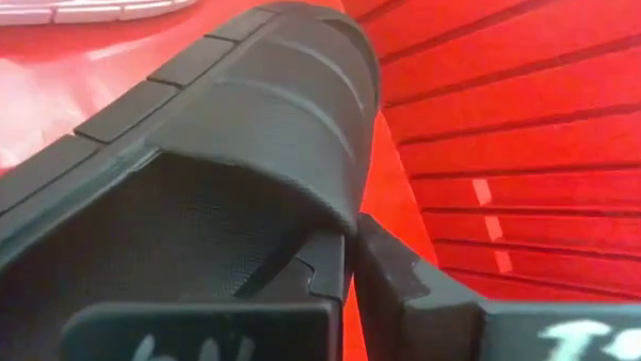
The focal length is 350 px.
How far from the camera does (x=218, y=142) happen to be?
9.4 cm

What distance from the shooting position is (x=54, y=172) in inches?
3.45

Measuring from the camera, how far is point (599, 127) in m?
0.192

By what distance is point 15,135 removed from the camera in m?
0.135

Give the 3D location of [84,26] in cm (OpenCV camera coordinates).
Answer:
(-10.6, -7.0, 15.1)

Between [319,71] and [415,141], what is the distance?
0.548 ft

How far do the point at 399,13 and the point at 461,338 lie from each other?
23.3cm

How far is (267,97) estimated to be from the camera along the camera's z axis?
4.27 inches

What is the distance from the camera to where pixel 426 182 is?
29.1 cm

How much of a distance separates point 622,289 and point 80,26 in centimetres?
35.2

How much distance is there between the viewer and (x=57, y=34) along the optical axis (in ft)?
0.475

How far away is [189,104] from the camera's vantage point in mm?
104

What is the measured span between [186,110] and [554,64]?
0.196 m

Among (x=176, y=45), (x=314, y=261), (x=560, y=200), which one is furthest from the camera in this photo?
(x=560, y=200)

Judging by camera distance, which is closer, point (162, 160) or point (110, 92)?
point (162, 160)

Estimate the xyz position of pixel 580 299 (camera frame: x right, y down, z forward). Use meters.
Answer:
(0.190, 0.087, 0.251)

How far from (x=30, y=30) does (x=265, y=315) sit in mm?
173

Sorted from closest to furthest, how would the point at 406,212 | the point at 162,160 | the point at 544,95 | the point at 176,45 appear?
the point at 162,160 → the point at 176,45 → the point at 544,95 → the point at 406,212

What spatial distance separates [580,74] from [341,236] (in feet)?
0.594

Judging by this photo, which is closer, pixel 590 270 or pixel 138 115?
pixel 138 115

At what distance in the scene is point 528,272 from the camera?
274 mm

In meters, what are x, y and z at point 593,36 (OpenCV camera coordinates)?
(0.137, -0.072, 0.173)

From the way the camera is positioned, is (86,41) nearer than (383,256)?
No
